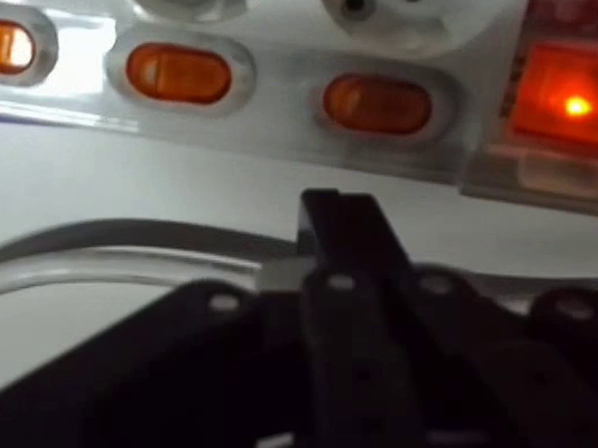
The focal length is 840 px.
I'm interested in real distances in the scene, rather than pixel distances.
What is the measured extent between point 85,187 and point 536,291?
0.407ft

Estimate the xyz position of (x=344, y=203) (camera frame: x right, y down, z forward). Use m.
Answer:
(0.008, -0.004, 0.164)

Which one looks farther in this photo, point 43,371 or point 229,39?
point 229,39

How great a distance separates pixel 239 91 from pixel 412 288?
0.212ft

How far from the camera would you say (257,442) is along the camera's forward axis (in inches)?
5.09

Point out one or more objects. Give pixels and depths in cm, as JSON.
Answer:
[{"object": "square switch", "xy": [576, 94], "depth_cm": 17.9}, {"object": "orange oval switch", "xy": [377, 105], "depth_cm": 17.8}]

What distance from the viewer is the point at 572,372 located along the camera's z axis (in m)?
0.11

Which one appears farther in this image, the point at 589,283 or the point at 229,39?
the point at 589,283

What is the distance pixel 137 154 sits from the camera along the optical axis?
0.22 m

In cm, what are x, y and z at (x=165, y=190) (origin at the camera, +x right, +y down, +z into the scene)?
(-3.6, -0.9, 22.6)

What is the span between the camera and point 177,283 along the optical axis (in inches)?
9.03

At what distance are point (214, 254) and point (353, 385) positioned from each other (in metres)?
0.14

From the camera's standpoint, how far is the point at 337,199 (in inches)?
6.53

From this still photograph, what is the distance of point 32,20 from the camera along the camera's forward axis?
16.7 centimetres

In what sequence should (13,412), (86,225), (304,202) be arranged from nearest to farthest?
(13,412)
(304,202)
(86,225)

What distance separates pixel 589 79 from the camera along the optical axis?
0.580 ft

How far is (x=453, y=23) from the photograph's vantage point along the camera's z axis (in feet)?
0.59
